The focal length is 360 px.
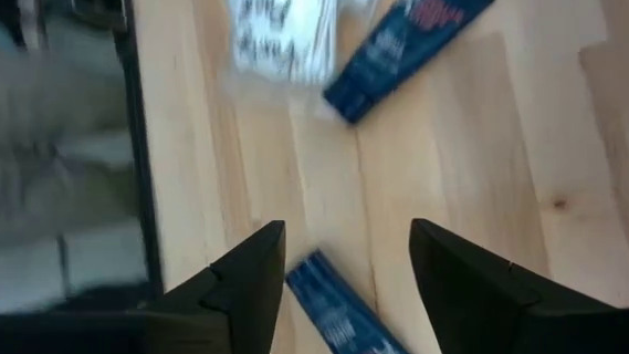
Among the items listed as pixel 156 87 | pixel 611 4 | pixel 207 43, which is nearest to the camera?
pixel 611 4

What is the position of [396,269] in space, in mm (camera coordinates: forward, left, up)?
(213, -49, -55)

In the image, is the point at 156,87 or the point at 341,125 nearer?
the point at 341,125

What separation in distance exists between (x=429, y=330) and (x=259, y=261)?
164mm

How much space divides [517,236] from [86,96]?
37.3 cm

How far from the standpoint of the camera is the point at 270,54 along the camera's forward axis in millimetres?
228

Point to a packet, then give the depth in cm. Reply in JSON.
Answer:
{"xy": [284, 25], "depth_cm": 21.8}

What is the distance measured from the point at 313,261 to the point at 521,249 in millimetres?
112

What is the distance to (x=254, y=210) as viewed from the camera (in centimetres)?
26.0

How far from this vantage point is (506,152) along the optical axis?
0.187 m

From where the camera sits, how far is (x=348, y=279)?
0.227 meters

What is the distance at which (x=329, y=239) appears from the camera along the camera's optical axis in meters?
0.233

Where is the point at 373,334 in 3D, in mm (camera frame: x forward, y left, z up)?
(204, -34, -90)

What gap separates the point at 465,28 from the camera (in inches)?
7.73

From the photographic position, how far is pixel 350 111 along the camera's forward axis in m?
0.206

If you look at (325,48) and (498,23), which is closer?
(498,23)

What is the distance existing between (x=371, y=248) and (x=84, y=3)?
28.4 cm

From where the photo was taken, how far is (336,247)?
231 millimetres
